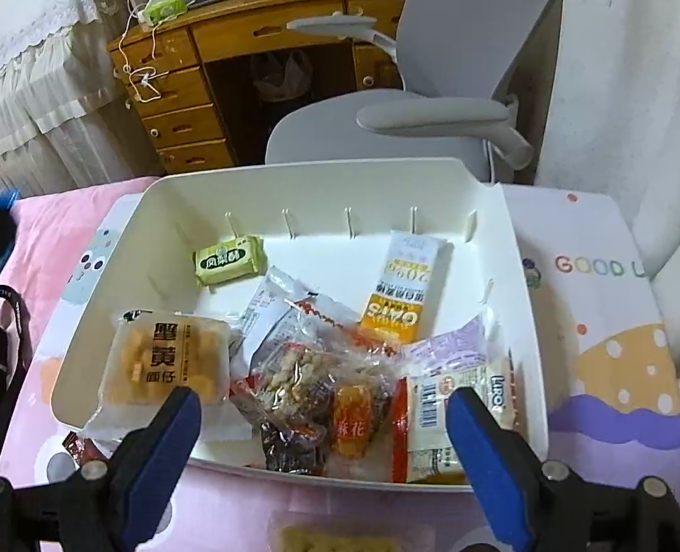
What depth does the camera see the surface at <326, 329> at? about 10.0 inches
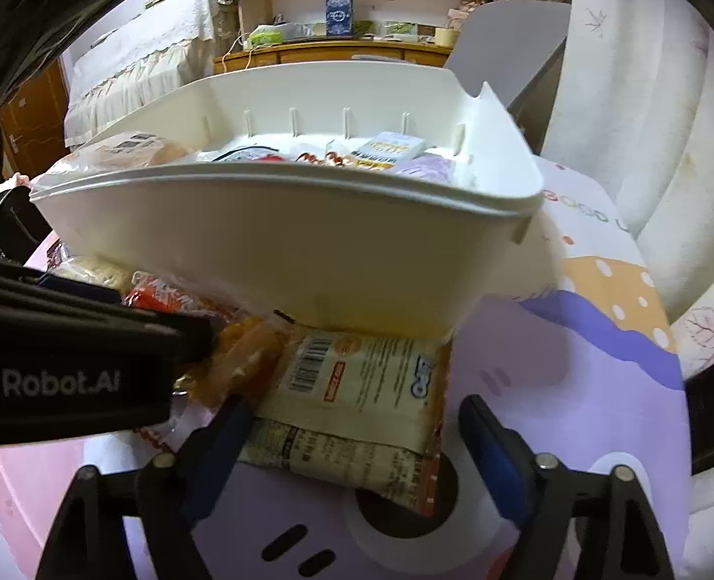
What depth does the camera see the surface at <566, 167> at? about 11.7 inches
